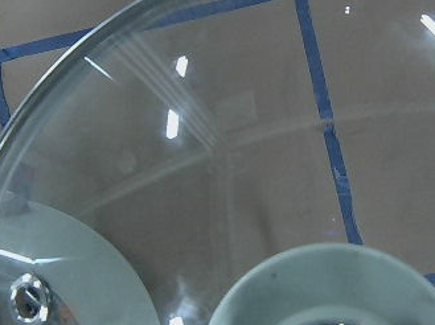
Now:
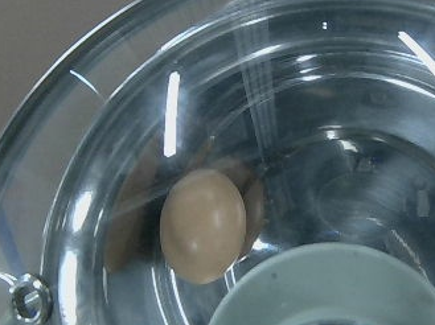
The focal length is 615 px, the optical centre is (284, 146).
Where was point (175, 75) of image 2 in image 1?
out of view
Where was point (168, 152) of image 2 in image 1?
out of view
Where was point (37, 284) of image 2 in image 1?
out of view
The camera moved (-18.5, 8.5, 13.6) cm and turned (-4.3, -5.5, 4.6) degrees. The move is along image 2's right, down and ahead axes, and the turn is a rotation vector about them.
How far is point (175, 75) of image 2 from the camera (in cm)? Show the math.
Match in image 1: out of view, so can't triangulate
Estimated depth ~ 24.1 cm
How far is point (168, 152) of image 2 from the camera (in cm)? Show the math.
Match in image 1: out of view, so can't triangulate
Estimated depth ~ 27.3 cm
